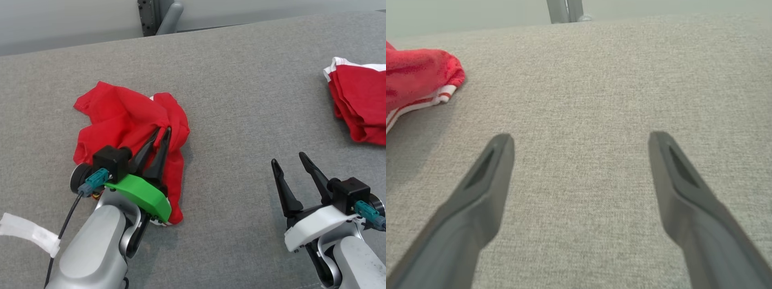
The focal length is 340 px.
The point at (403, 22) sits 702 millimetres from the camera.
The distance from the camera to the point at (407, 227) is 195 millimetres.
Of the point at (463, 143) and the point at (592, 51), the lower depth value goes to the point at (463, 143).
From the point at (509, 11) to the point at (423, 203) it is 555 millimetres.
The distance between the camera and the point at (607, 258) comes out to 169 millimetres.
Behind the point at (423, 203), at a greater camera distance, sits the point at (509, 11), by 460 millimetres.
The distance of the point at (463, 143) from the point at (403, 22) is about 614 millimetres.
